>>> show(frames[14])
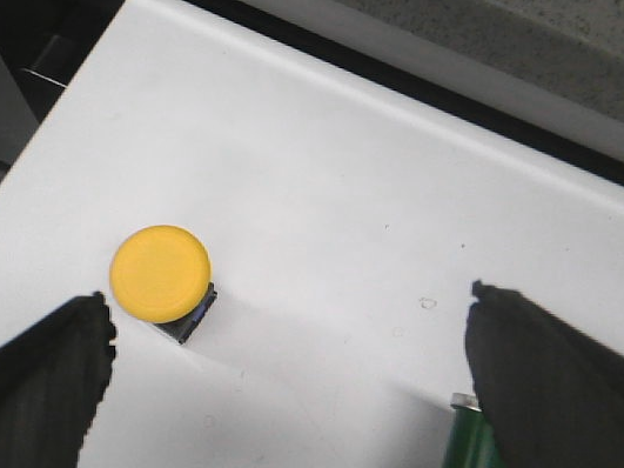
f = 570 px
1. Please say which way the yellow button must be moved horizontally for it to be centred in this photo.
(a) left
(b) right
(b) right
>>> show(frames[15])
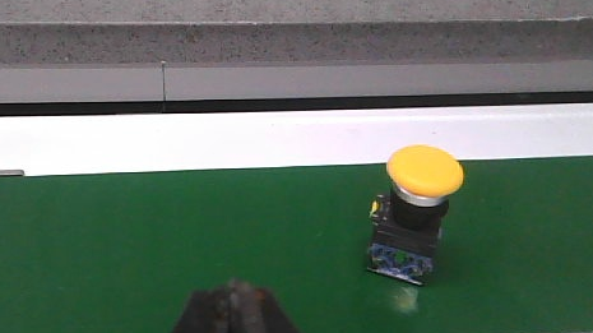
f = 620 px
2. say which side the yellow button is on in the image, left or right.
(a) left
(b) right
(b) right
